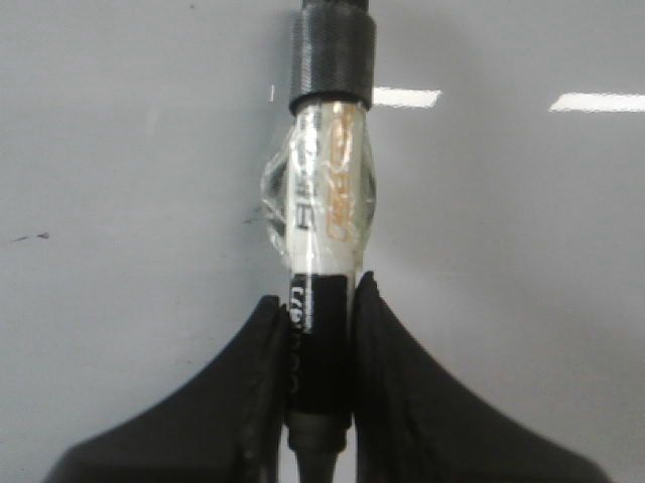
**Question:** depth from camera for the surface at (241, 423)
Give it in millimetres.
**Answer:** ~67 millimetres

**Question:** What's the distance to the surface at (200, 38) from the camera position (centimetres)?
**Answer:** ~14.0 centimetres

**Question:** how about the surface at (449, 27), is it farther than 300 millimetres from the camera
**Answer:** No

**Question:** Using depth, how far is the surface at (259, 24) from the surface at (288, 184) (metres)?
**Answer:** ~0.054 metres

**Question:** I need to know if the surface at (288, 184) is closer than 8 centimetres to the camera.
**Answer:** No

